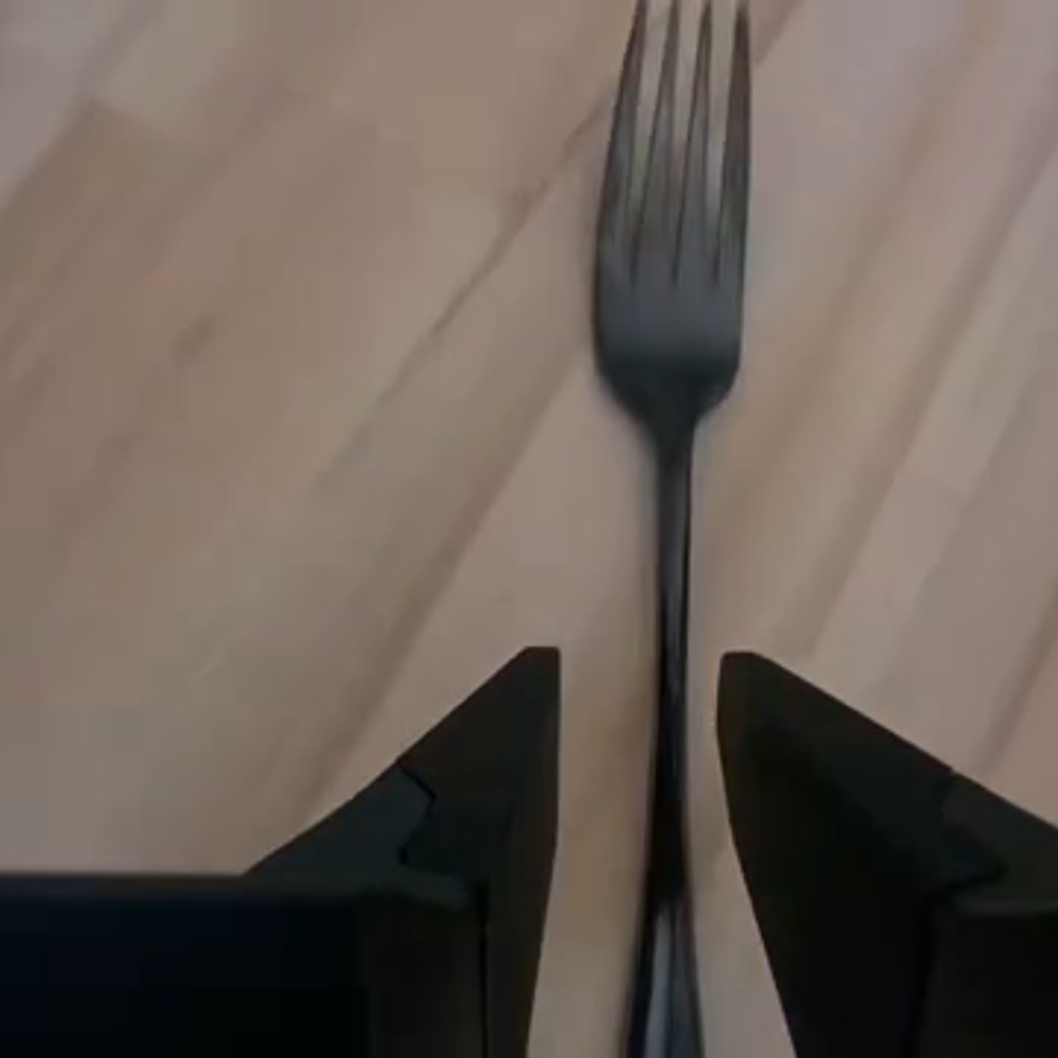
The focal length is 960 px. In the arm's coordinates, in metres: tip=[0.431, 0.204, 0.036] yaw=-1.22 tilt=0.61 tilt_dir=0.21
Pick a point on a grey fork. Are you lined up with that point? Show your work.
Grey fork: at (671, 218)
Going straight down, the gripper lands at: (613, 724)
Offset right in the picture ≈ 0.009 m
Offset up in the picture ≈ 0.081 m
Picture right, in the arm's axes = (cos(yaw), sin(yaw)) = (cos(-1.22), sin(-1.22)) = (0.344, -0.939)
Picture up, in the arm's axes = (-sin(yaw), cos(yaw)) = (0.939, 0.344)
Move = offset right * picture right + offset up * picture up = 0.009 * (0.344, -0.939) + 0.081 * (0.939, 0.344) = (0.079, 0.019) m
Goal = tip + move = (0.431, 0.204) + (0.079, 0.019) = (0.510, 0.223) m
Length of the move = sqrt(0.079^2 + 0.019^2) = 0.081 m
Lined up (within 0.02 m)? 0.081 >= 0.02, so no
